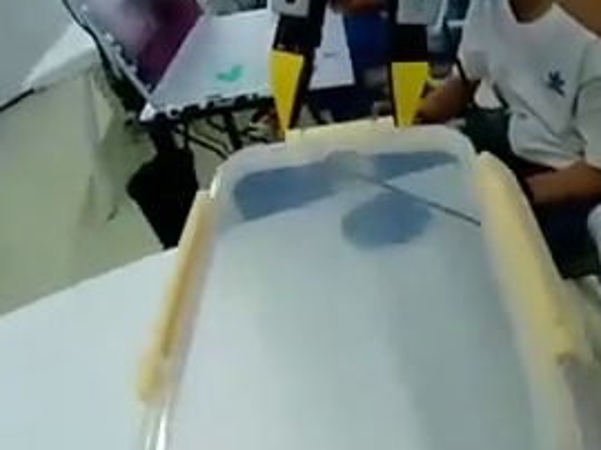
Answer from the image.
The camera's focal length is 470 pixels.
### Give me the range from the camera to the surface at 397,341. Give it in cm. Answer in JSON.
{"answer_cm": 16.5}

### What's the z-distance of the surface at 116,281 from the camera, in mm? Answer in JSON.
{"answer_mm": 602}

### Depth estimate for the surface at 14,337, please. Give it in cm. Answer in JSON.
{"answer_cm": 58.7}

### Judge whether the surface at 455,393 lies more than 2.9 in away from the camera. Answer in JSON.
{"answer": true}

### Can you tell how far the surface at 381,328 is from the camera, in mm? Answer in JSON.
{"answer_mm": 171}

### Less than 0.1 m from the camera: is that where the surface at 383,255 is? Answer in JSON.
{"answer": false}

